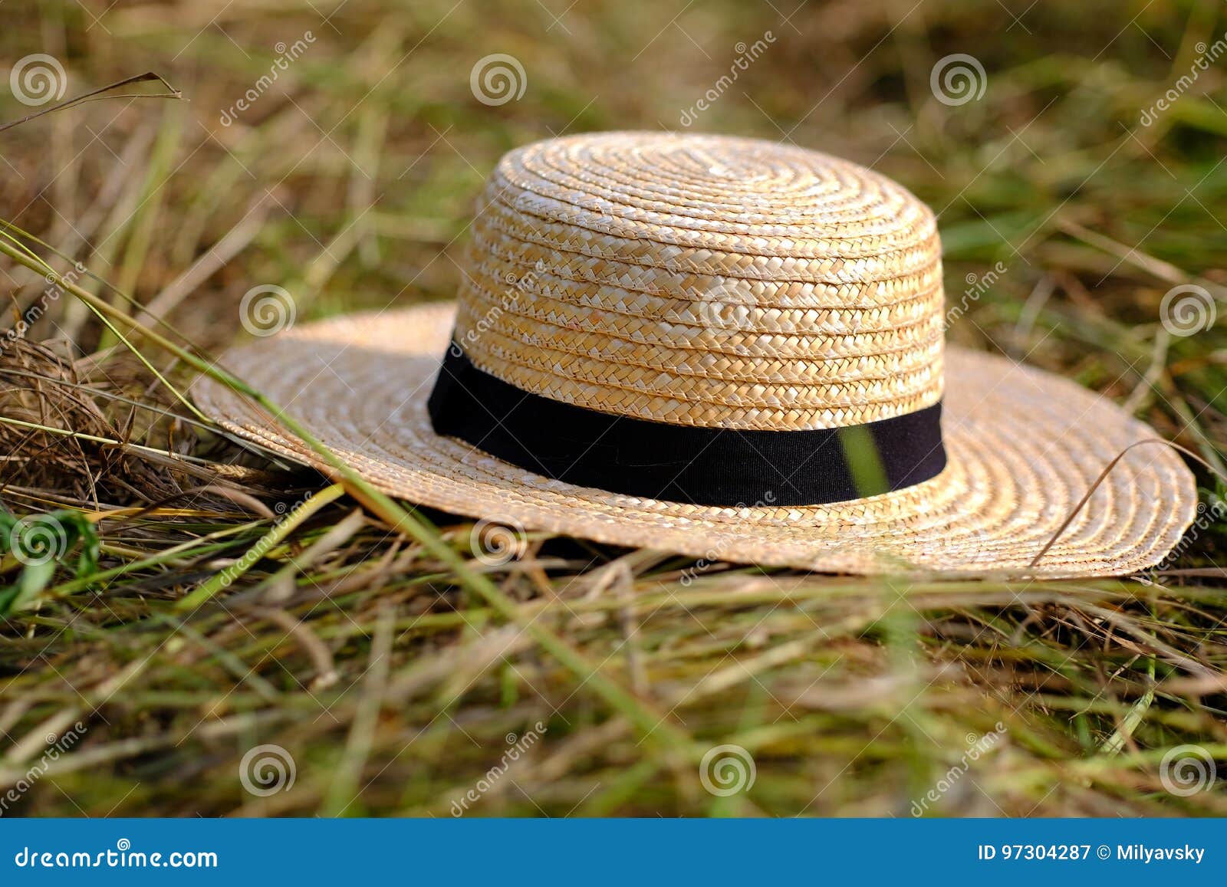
<question>Estimate the physical length of the straw hat @ column 718, row 376 from the picture. Answer in millimeters.</question>
<answer>Somewhere around 332 millimetres.</answer>
<question>Estimate how far from the lens the straw hat @ column 718, row 376 is. Answer in millimeters.</question>
<answer>562 millimetres.</answer>
<question>What would the black hatband @ column 682, row 449 measure tip to tip? Answer in millimeters.</question>
<answer>About 176 millimetres, I think.</answer>
